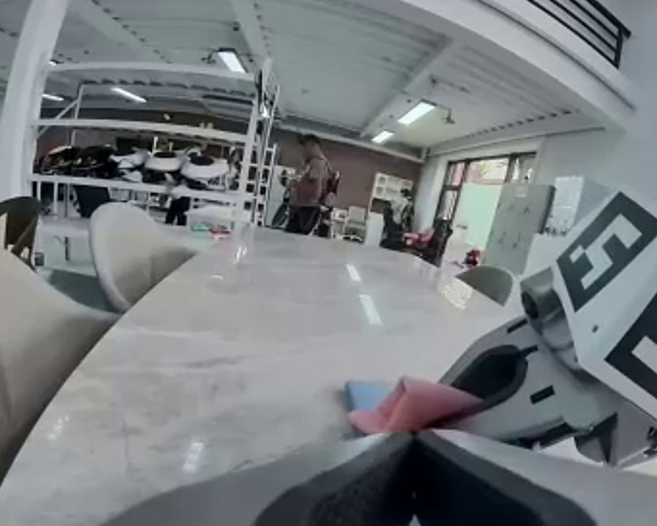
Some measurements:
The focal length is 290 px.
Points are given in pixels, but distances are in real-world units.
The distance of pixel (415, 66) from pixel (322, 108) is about 8.4 ft.
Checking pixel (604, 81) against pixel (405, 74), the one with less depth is pixel (604, 81).
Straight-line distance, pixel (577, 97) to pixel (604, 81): 1.4 ft.
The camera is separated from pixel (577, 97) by 6.2 ft.
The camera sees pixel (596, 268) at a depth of 0.3 ft.
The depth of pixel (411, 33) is 8.2 ft.
